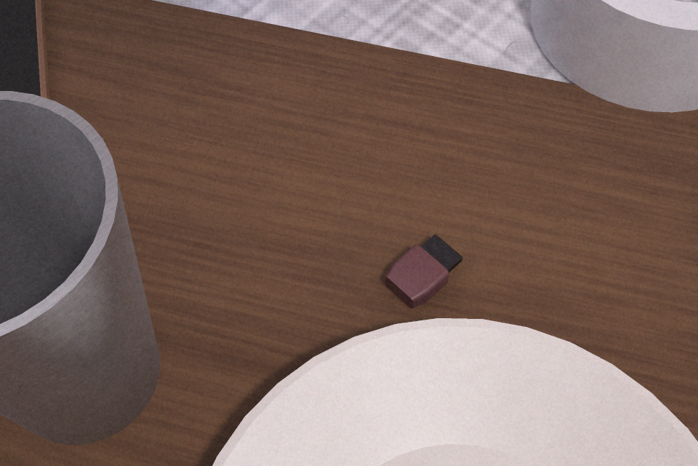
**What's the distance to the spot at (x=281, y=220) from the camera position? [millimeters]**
The depth is 335 millimetres.

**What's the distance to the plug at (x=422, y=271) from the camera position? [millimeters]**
The depth is 312 millimetres.

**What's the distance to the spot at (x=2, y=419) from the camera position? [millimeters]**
The depth is 296 millimetres.

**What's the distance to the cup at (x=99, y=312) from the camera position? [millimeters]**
The depth is 220 millimetres.

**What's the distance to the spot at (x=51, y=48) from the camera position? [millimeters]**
The depth is 382 millimetres.

